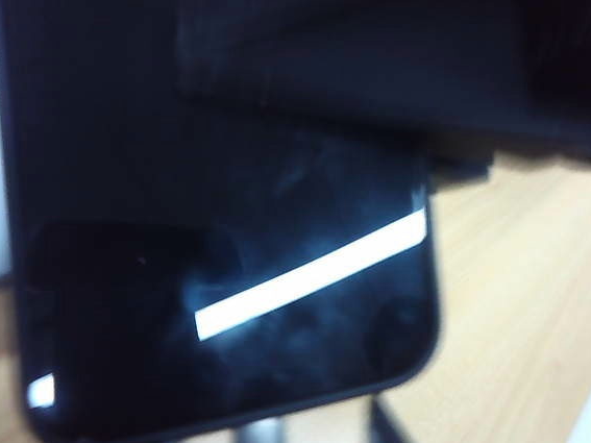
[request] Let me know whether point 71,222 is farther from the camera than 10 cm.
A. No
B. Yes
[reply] A
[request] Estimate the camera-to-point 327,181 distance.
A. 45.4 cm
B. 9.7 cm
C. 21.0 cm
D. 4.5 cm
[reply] B
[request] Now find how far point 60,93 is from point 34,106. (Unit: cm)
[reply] 0.5 cm.
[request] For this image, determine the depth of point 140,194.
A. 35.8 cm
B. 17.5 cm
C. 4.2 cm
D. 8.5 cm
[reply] D
